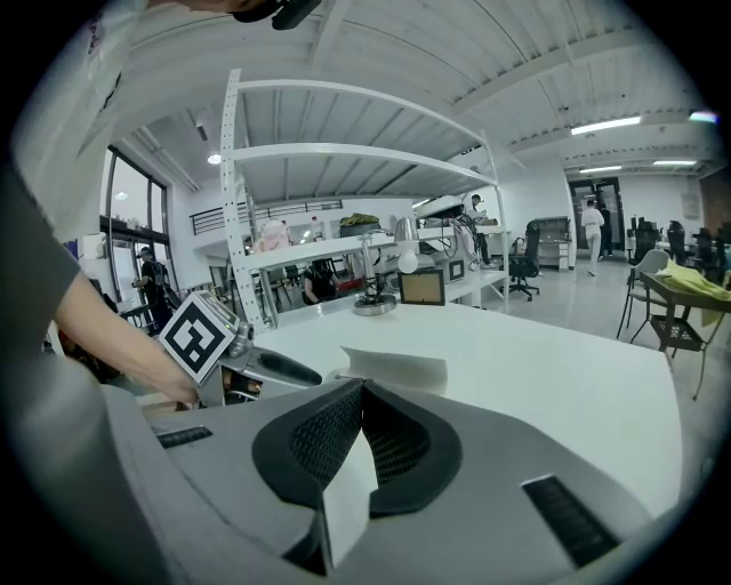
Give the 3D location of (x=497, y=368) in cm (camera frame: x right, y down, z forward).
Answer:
(19.8, 11.6, 20.8)

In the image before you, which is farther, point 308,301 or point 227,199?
point 308,301

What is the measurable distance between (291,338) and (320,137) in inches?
51.84

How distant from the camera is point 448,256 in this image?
1180 mm

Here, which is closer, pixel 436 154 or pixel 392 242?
pixel 392 242

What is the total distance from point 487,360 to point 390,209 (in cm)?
432.6

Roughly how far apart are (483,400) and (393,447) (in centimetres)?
17.8

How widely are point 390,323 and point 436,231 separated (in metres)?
0.681

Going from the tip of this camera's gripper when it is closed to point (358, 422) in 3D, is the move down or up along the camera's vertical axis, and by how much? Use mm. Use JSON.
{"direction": "down", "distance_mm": 27}

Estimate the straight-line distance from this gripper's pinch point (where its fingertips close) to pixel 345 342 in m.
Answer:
0.299

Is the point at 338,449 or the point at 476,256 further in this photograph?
the point at 476,256

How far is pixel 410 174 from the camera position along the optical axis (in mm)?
965

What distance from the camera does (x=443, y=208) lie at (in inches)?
38.03

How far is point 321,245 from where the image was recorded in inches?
24.68

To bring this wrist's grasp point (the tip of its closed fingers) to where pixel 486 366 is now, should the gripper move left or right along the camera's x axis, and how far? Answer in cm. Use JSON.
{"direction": "right", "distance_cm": 19.2}

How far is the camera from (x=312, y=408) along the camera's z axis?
62mm

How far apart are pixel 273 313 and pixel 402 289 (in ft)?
2.918

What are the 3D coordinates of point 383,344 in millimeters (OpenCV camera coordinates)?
(38, 113, 356)

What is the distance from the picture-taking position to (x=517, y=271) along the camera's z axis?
206.4 cm

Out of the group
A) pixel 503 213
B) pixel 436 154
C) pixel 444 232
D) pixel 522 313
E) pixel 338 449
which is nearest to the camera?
pixel 338 449

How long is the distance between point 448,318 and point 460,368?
0.194m

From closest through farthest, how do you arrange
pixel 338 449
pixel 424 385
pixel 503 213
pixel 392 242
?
pixel 338 449
pixel 424 385
pixel 392 242
pixel 503 213

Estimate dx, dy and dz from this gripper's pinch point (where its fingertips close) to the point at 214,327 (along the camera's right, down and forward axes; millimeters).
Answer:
(-139, -18, 26)

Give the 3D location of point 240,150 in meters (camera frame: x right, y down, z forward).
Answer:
(-0.457, -0.517, 0.439)

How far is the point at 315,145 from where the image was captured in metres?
0.557

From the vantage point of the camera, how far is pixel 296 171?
72.4 centimetres

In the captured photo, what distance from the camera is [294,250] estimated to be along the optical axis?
23.08 inches
